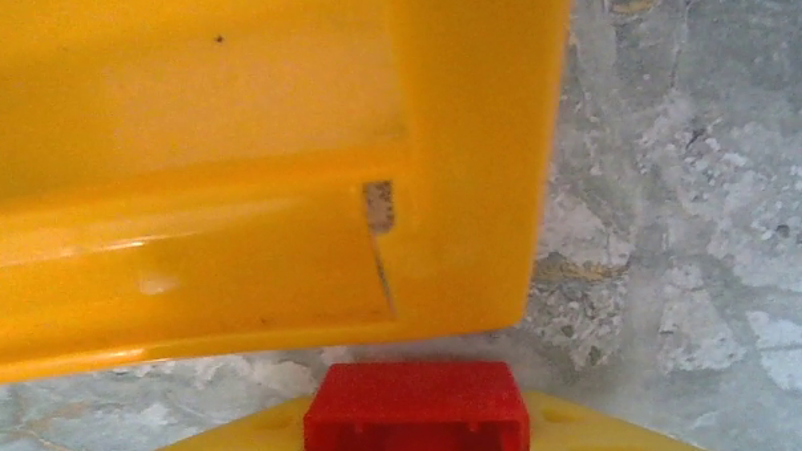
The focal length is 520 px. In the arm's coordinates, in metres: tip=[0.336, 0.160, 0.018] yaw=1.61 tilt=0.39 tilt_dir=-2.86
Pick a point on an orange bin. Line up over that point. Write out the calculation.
Orange bin: pixel (214, 73)
Going straight down, the gripper lands at: (417, 419)
Offset right in the image ≈ -0.035 m
Offset up in the image ≈ 0.062 m
Image right, in the arm's axes = (cos(yaw), sin(yaw)) = (cos(1.61), sin(1.61)) = (-0.039, 0.999)
Image up, in the arm's axes = (-sin(yaw), cos(yaw)) = (-0.999, -0.039)
Move = offset right × image right + offset up × image up = -0.035 × (-0.039, 0.999) + 0.062 × (-0.999, -0.039) = (-0.061, -0.037) m
Target = tip + move = (0.336, 0.160) + (-0.061, -0.037) = (0.275, 0.123) m
Length of the move = √((-0.061)² + (-0.037)²) = 0.071 m
Lined up before the move (within 0.02 m)? 0.071 ≥ 0.02, so no
